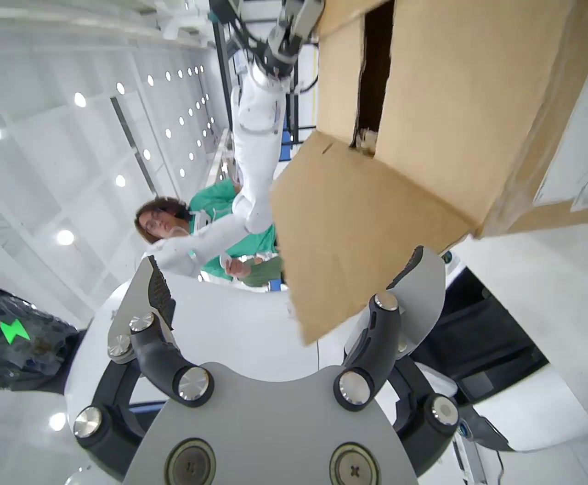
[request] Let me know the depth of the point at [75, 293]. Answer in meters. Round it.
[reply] 3.2 m.
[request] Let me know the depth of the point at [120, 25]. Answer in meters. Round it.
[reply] 3.4 m.
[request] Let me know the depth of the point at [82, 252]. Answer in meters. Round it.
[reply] 3.4 m.
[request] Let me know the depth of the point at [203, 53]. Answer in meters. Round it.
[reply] 5.2 m.
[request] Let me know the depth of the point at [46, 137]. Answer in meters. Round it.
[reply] 2.9 m.
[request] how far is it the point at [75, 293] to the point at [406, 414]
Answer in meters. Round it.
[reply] 4.4 m.
